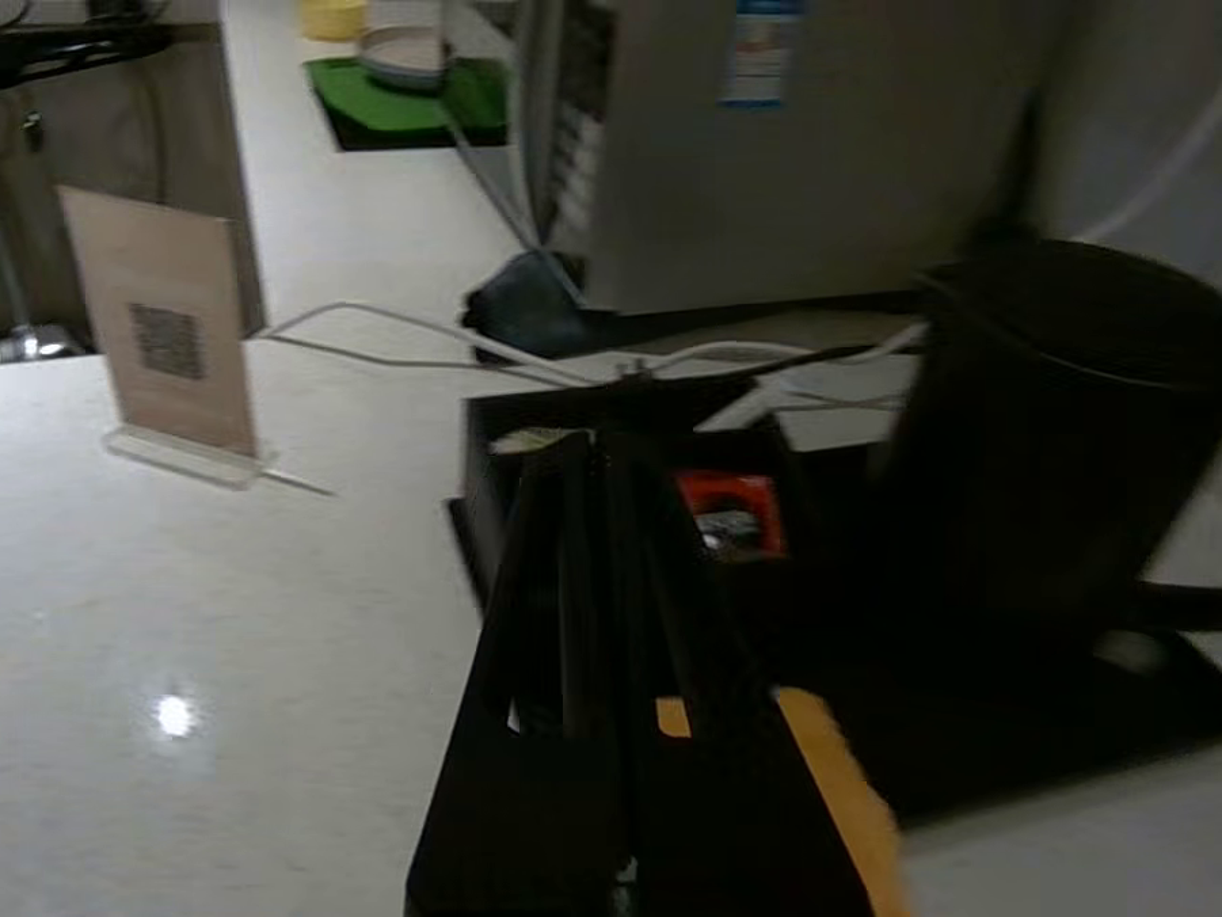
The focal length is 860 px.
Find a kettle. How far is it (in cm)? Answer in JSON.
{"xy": [1095, 371], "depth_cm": 30.3}
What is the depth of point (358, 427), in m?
0.542
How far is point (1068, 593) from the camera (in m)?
0.365
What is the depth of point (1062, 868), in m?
0.347
